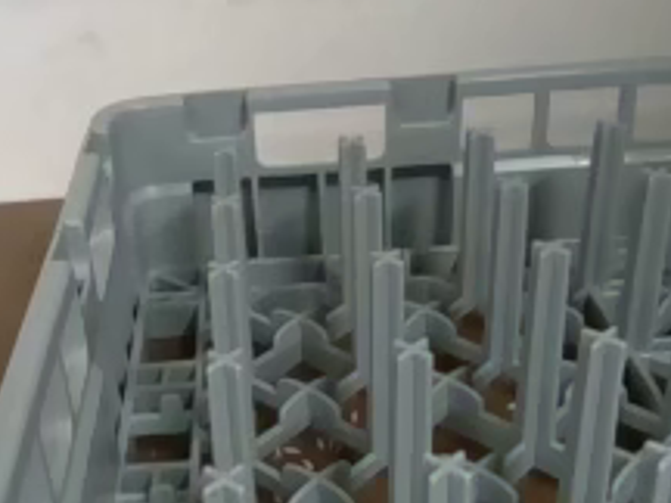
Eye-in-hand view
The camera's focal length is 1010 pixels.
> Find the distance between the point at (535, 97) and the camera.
Approximately 0.486 metres.
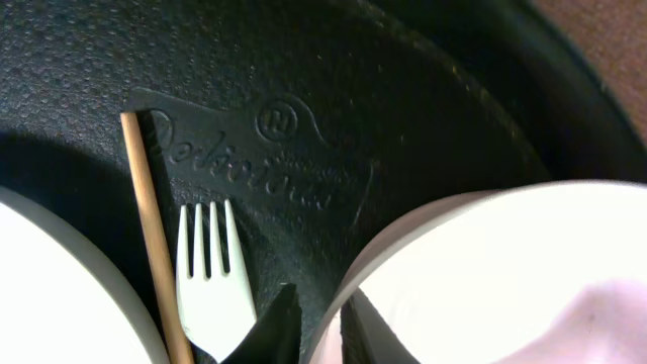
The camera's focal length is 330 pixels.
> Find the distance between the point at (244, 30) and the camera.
Approximately 0.104 metres.
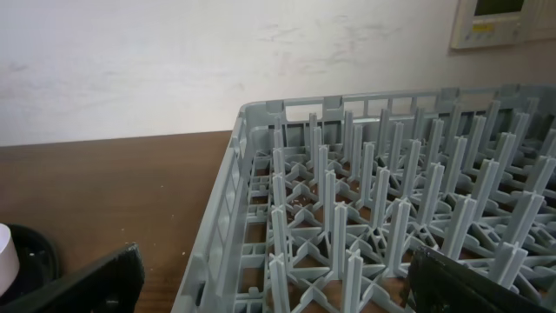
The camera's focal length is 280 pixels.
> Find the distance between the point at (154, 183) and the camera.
Approximately 0.471 metres.
